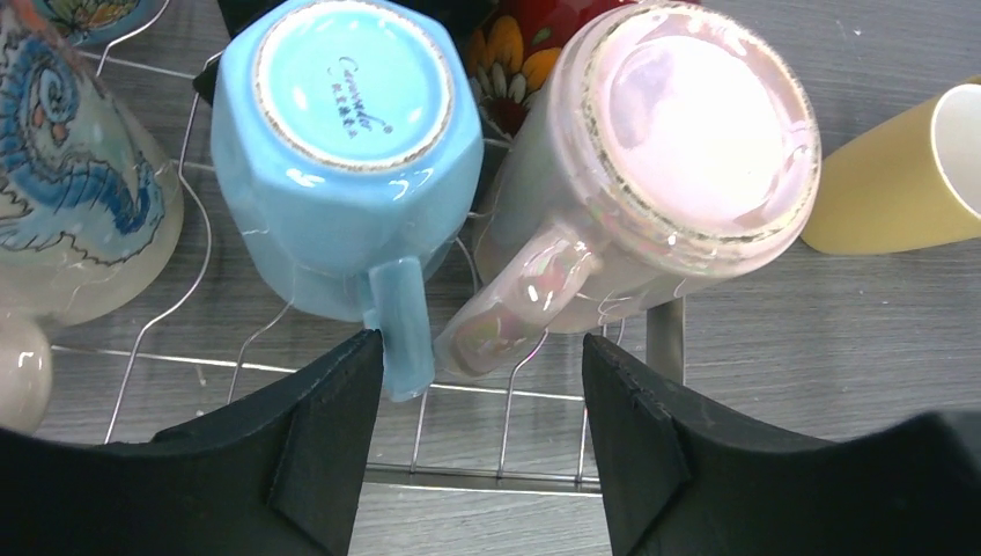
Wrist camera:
For an observer way out past the patterned beige cup at pixel 69,198 and the red flowered cup at pixel 521,46, facing the camera, which would be the foreground object, the patterned beige cup at pixel 69,198 or the red flowered cup at pixel 521,46? Answer: The red flowered cup
Suppose the lens is sharp at the distance of the red flowered cup at pixel 521,46. Is the patterned beige cup at pixel 69,198 blurry from being in front of the focus or behind the focus? Answer: In front of the focus
Which direction in the camera image, left or right, would you advise sending the gripper so it ends up nearer the patterned beige cup at pixel 69,198? Answer: Left
To list the pink cup at pixel 683,139 after the light blue cup at pixel 347,127 when naming things across the image from one edge to the other, which edge, right or left, do you begin at? Answer: Left
Nudge the light blue cup at pixel 347,127 a little rightward in the picture: are the patterned beige cup at pixel 69,198 and the light blue cup at pixel 347,127 then closer together or further apart? Answer: Further apart
If you number the objects in this photo along a horizontal line so that the pink cup at pixel 683,139 gets a larger number than the red flowered cup at pixel 521,46, do you start counting from the left or right? Answer: Left
